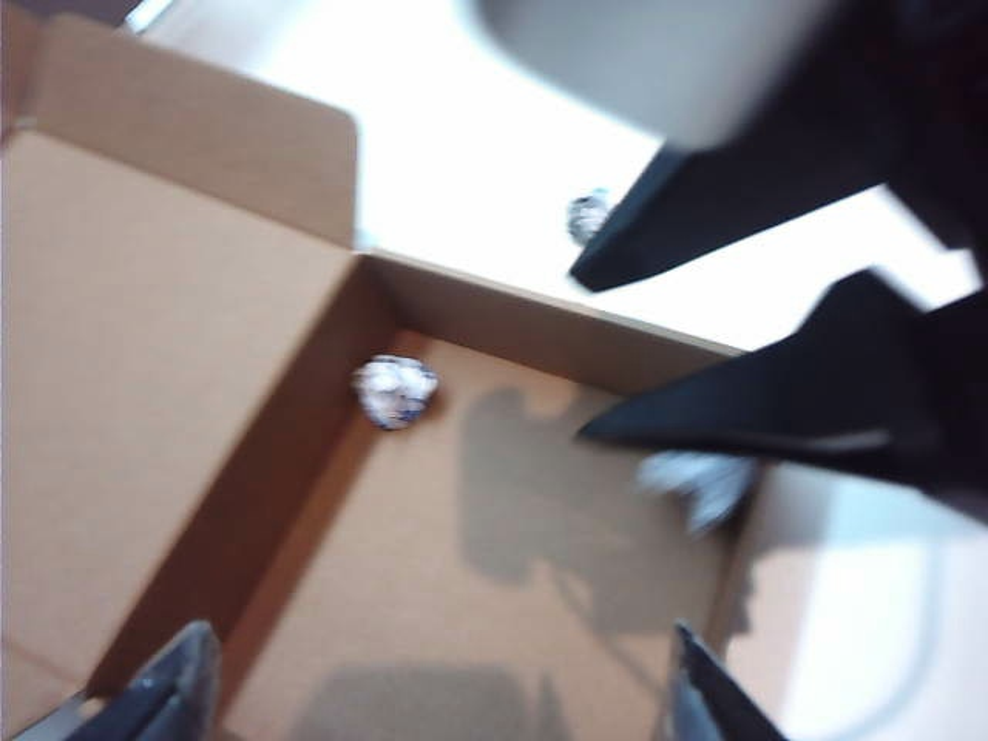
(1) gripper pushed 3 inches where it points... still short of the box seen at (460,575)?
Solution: yes
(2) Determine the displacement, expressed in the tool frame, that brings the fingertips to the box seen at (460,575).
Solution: 0.5 inches left, 5.5 inches down and 6.0 inches forward
